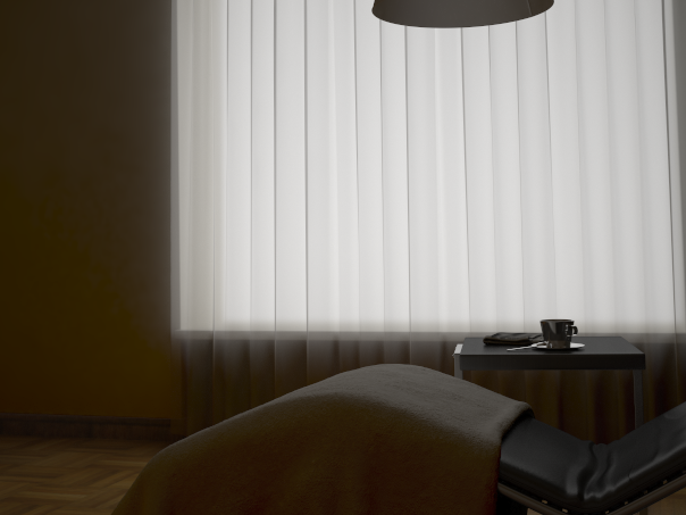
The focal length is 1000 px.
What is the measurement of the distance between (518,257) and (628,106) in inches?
27.8

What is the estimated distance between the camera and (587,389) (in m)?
3.77

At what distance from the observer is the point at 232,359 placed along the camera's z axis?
165 inches

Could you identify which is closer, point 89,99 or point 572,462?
point 572,462

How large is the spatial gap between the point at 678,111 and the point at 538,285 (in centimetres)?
82

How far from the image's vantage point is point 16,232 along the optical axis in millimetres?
4627

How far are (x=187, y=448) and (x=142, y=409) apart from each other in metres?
2.26

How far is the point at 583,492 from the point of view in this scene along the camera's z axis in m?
2.06

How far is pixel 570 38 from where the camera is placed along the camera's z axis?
3.80 m

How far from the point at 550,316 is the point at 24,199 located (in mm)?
2438

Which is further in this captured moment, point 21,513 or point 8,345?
point 8,345

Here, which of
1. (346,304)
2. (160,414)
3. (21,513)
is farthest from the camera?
(160,414)

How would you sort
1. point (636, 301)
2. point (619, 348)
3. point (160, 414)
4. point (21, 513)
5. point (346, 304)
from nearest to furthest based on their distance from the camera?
1. point (619, 348)
2. point (21, 513)
3. point (636, 301)
4. point (346, 304)
5. point (160, 414)

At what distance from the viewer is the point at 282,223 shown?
4.13 metres

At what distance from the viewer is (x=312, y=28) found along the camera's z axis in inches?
161

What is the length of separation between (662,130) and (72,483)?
8.23ft

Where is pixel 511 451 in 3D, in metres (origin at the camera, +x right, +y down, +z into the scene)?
(0.36, 0.41, 2.17)

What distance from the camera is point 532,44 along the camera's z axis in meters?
3.83

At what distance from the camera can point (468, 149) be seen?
12.8ft

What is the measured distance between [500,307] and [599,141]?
28.8 inches

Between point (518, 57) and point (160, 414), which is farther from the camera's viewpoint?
point (160, 414)

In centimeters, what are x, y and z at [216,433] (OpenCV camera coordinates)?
(-28, 39, 224)

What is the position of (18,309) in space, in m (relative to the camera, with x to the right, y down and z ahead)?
(-1.49, 0.24, 4.63)
